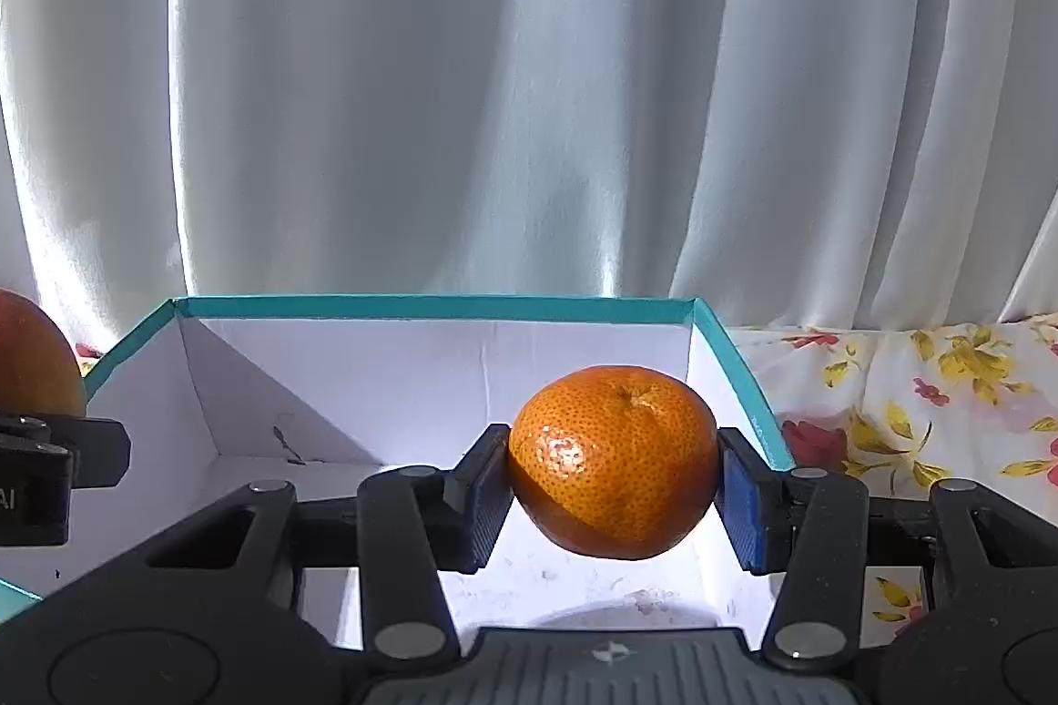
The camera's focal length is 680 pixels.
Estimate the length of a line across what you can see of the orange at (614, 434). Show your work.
Real size ≈ 3.8 cm
Edges: (614, 365), (614, 559)
Size in pixels = 559 - 365 = 194 px
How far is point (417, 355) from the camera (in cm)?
33.5
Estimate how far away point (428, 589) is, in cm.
6.6
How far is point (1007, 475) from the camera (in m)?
0.357
